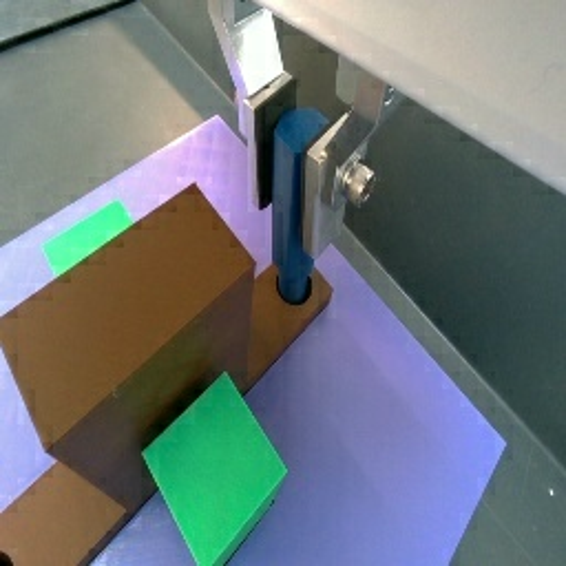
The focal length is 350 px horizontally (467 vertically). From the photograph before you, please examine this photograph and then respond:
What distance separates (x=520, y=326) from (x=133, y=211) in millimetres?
245

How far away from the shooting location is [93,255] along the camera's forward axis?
0.309 feet

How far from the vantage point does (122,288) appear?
0.091 meters

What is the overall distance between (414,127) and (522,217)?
0.254 ft

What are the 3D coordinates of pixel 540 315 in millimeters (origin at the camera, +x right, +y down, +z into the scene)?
(161, 15, 208)

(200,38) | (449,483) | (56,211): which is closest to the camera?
(449,483)

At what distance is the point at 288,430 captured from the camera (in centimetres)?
15.9

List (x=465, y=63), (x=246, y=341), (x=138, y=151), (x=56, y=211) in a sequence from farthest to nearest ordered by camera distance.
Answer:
(x=138, y=151)
(x=56, y=211)
(x=246, y=341)
(x=465, y=63)

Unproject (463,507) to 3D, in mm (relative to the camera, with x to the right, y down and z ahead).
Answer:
(84, 76, 153)

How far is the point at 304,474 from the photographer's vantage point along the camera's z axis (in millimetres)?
152

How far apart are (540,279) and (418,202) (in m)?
0.080

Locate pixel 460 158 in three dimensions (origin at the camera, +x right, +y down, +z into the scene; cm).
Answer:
(11.6, -5.9, 21.5)

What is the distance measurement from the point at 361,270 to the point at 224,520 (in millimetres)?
201

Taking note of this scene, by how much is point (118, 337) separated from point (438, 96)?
8.2 cm

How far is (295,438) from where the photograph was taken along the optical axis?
158mm

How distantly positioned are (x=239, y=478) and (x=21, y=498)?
0.302 ft

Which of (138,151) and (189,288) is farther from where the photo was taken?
(138,151)

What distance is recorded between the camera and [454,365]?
244 mm

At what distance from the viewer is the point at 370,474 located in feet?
0.509

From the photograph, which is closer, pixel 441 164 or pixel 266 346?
pixel 266 346

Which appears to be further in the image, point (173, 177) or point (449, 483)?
point (173, 177)

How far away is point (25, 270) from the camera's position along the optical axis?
177mm

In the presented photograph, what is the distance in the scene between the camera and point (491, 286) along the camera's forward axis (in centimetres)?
22.3
